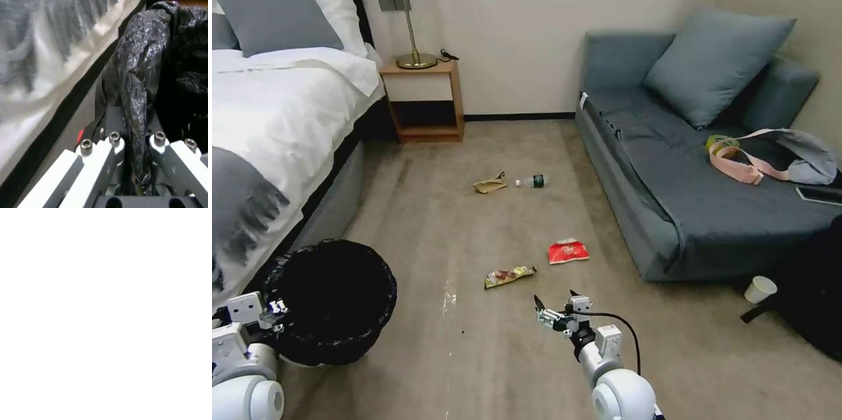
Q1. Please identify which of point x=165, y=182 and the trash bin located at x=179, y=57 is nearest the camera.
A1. point x=165, y=182

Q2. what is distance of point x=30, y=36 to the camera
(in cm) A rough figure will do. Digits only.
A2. 21

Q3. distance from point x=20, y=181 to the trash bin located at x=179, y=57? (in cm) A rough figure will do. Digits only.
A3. 34

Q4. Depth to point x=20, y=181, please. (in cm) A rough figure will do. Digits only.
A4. 31

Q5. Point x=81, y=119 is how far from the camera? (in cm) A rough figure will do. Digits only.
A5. 49

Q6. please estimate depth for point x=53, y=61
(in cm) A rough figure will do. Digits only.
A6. 26

